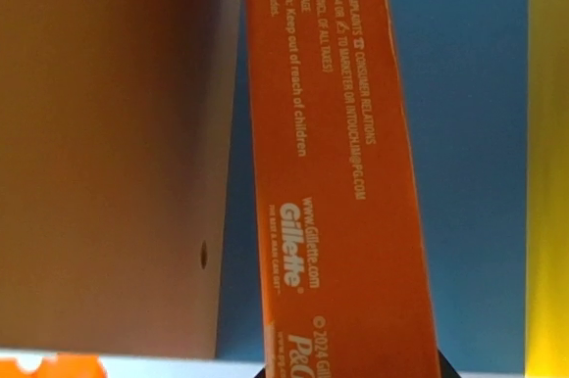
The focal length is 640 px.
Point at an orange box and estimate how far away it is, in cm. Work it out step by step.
Pixel: (346, 297)
Edge pixels: (256, 193), (414, 184)
Size in pixels = √((414 − 256)² + (193 − 184)²) = 158 px
Real size ≈ 2.5 cm
Depth = focal length × real size ÷ size in pixels = 640 × 2.5 ÷ 158 = 10.1 cm
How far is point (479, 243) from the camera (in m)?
0.246
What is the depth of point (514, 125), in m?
0.252
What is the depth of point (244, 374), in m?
0.672
